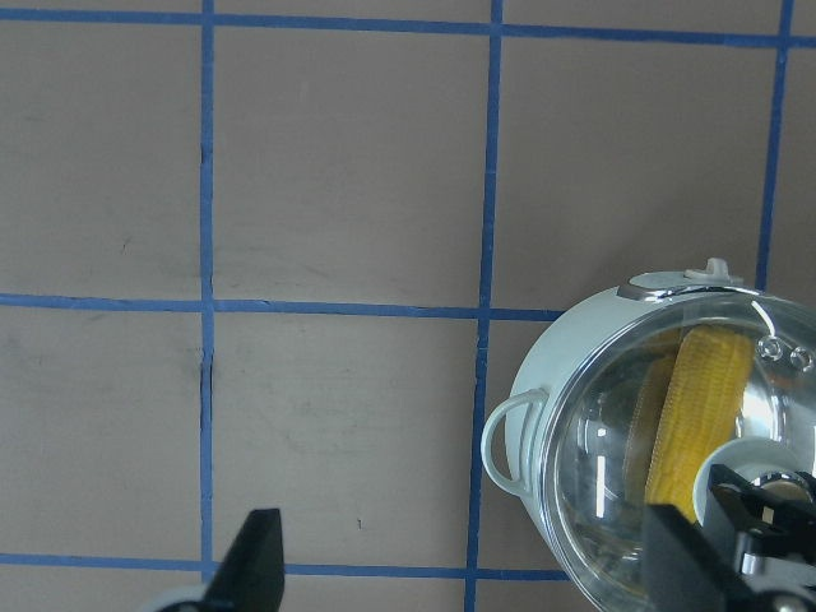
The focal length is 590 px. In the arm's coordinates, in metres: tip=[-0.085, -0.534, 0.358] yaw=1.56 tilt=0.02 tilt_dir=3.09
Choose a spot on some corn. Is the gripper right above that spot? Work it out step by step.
Corn: at (715, 357)
Going straight down, the gripper lands at: (425, 339)
Gap right in the image: about 0.208 m
Gap up in the image: about -0.003 m
Image right, in the arm's axes = (cos(yaw), sin(yaw)) = (cos(1.56), sin(1.56)) = (0.011, 1.000)
Image up, in the arm's axes = (-sin(yaw), cos(yaw)) = (-1.000, 0.011)
Move = gap right * image right + gap up * image up = 0.208 * (0.011, 1.000) + (-0.003) * (-1.000, 0.011) = (0.005, 0.208) m
New position = tip + move = (-0.085, -0.534) + (0.005, 0.208) = (-0.080, -0.326) m
Distance to move = sqrt(0.005^2 + 0.208^2) = 0.208 m
Lined up (within 0.02 m)? 0.208 >= 0.02, so no
